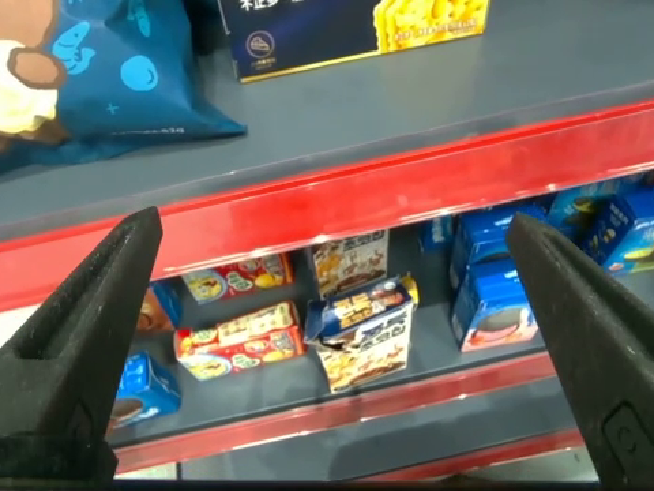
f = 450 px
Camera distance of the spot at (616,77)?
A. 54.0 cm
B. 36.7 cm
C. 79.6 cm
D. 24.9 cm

D

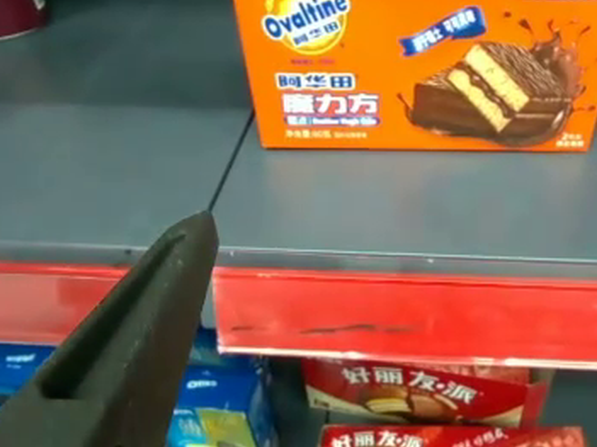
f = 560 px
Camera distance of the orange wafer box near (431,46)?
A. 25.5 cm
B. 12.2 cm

A

